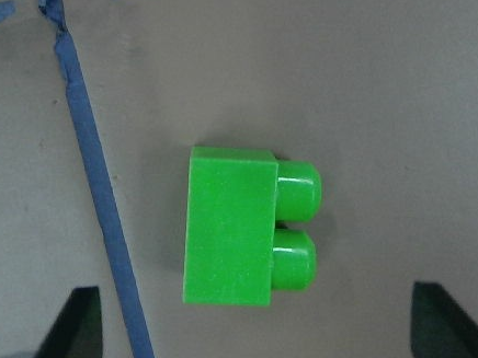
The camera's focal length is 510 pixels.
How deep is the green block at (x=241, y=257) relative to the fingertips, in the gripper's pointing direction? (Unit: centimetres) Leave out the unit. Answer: 5.5
